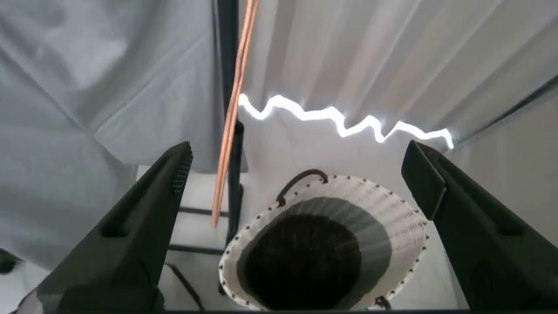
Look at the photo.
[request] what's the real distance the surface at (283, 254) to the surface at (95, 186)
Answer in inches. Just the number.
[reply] 27.8
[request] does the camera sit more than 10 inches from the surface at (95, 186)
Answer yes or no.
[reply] yes
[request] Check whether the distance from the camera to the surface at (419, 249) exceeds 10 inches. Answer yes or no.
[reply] yes
